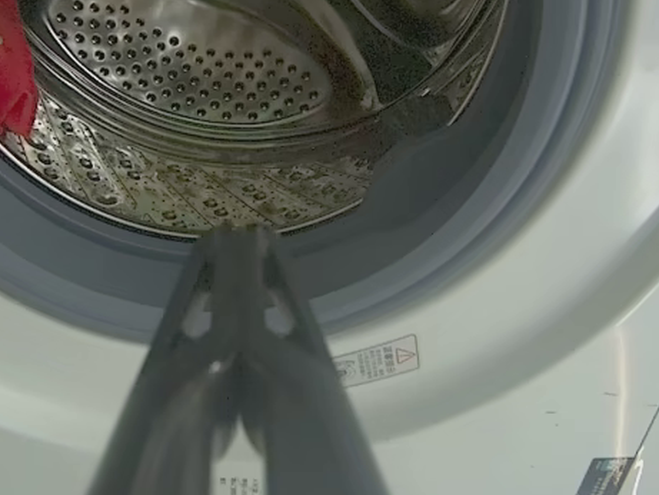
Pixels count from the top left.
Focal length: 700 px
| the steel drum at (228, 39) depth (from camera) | 68.3cm. |
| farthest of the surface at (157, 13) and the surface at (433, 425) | The surface at (157, 13). |
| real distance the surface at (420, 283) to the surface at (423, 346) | 4.5cm. |
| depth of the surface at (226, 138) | 74.4cm. |
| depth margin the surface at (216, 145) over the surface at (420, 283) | 36.4cm. |
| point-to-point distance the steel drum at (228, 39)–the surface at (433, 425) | 43.6cm. |
